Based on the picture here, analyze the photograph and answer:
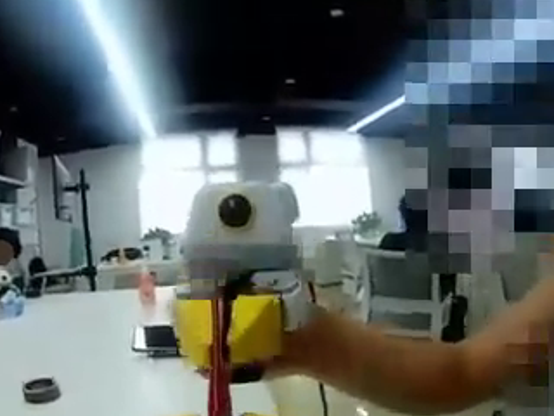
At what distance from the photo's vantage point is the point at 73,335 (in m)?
0.945

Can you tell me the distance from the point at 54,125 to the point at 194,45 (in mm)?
2445

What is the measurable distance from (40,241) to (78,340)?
411.1 centimetres

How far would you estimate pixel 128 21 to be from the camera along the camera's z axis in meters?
2.336

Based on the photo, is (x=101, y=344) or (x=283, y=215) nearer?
(x=283, y=215)

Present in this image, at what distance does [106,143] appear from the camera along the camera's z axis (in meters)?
4.744

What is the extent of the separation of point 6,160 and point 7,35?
2.018 m

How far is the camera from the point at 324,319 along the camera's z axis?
0.296 meters

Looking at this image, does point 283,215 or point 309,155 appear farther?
point 309,155

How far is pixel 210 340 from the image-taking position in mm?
131

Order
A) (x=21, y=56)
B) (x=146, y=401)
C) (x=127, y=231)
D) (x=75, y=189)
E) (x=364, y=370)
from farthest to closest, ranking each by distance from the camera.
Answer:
(x=127, y=231) > (x=21, y=56) > (x=75, y=189) > (x=146, y=401) > (x=364, y=370)

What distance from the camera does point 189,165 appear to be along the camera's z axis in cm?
488.0

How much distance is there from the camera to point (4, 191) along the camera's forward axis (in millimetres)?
3403

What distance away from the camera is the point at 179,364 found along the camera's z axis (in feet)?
2.412

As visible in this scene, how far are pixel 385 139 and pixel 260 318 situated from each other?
5.572 meters

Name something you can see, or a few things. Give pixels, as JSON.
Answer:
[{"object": "coffee pouch", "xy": [217, 401]}]

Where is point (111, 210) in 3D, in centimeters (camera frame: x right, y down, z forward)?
(-223.0, 0.1, 461.5)

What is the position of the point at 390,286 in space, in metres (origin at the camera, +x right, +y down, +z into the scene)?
(0.615, 0.406, 1.869)
